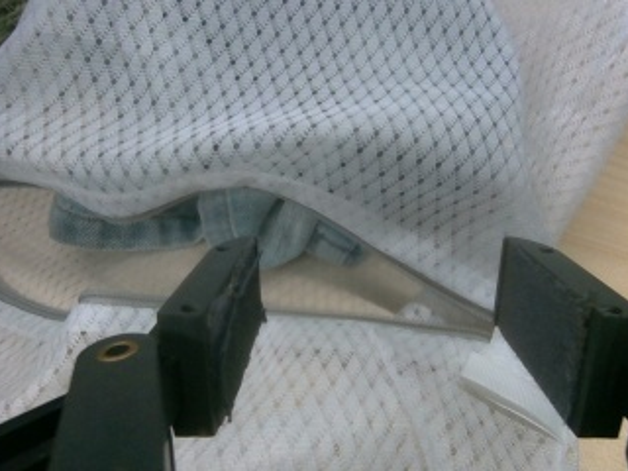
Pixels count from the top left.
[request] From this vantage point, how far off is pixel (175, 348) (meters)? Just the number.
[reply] 0.064
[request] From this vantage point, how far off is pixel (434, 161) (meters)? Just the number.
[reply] 0.150
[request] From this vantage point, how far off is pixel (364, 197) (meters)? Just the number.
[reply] 0.160
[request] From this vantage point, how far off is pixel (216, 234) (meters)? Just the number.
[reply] 0.206
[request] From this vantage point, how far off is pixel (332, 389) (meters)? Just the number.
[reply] 0.164
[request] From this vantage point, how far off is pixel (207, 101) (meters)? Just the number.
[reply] 0.159
